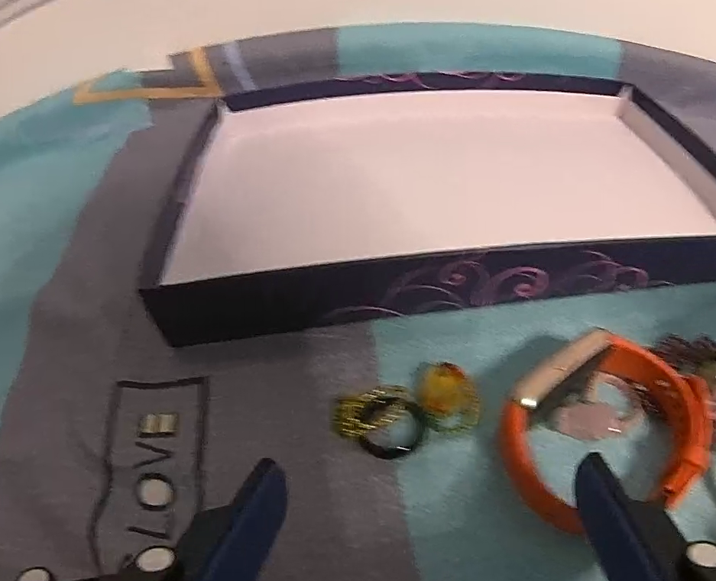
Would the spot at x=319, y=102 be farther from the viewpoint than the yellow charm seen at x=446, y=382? Yes
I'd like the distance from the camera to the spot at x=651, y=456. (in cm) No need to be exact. 13 centimeters
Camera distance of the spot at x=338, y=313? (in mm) 172 millimeters
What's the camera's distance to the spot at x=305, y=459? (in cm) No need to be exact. 14 centimeters
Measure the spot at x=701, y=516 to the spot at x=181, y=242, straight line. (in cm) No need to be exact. 23 centimeters
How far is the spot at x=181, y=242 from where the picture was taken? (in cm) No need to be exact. 20 centimeters
